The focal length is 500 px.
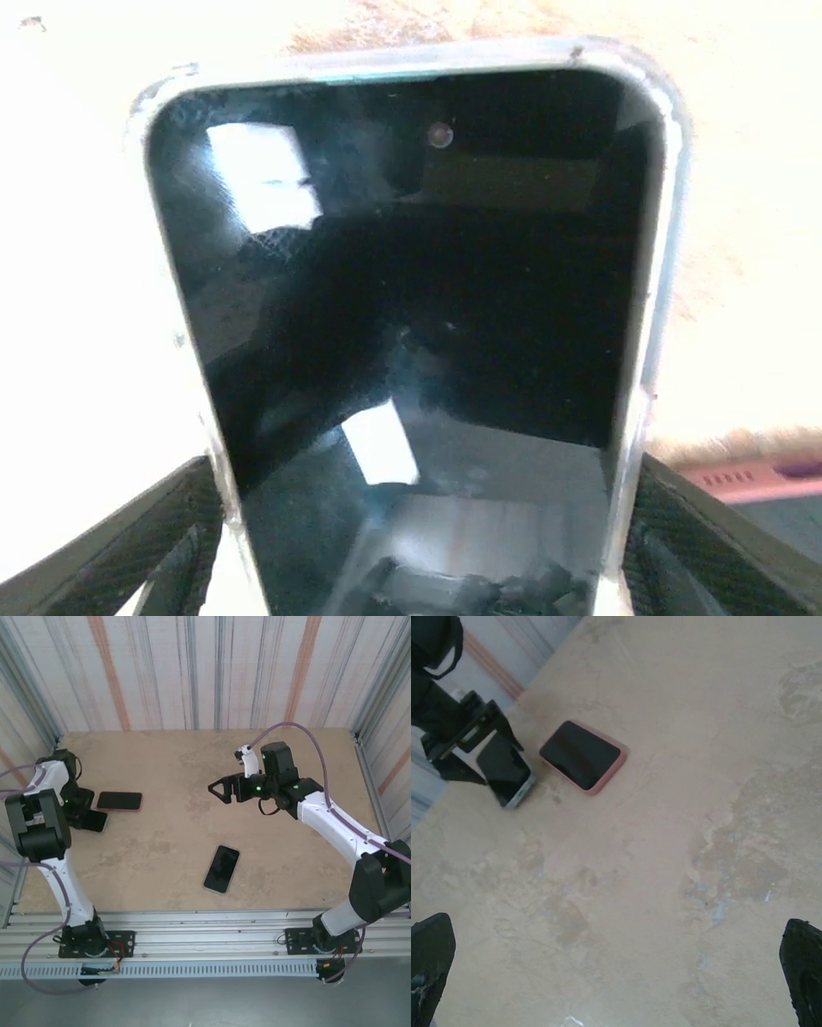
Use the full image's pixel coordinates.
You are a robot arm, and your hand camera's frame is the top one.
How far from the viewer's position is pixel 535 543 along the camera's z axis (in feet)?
0.322

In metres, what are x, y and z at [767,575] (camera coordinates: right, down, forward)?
(0.044, 0.033, 0.061)

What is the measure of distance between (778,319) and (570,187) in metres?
0.060

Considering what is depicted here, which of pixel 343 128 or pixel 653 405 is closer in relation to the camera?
pixel 343 128

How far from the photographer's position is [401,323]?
87 mm

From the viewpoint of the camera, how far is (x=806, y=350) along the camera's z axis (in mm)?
104

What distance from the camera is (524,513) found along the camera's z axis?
97 mm

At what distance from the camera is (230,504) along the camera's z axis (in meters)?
0.098

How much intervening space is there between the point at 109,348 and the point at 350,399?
61 mm

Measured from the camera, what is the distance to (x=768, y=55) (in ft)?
0.277

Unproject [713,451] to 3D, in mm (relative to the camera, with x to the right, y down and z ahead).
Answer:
(71, 34, 115)

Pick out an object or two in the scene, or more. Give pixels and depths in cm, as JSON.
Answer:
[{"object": "dark-screened phone", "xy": [425, 293], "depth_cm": 8.5}]

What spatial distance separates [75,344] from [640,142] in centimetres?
12.2

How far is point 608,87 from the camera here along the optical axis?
0.075 meters

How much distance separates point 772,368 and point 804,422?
1.7 centimetres

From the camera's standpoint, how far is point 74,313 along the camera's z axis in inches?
4.32

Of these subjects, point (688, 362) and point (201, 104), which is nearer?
point (201, 104)
